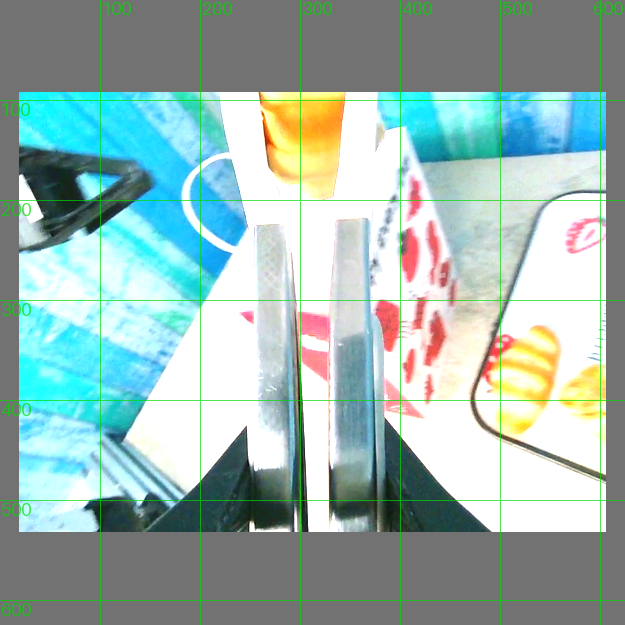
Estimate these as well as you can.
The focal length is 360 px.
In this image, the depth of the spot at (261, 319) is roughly 0.076 m.
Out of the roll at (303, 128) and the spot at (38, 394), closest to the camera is the roll at (303, 128).
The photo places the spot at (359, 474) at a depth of 0.067 m.
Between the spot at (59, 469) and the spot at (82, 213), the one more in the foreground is the spot at (82, 213).
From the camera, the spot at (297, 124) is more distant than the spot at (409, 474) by 0.051 m.
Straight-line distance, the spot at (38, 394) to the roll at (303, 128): 0.752 m.
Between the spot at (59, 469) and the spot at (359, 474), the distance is 0.859 m.
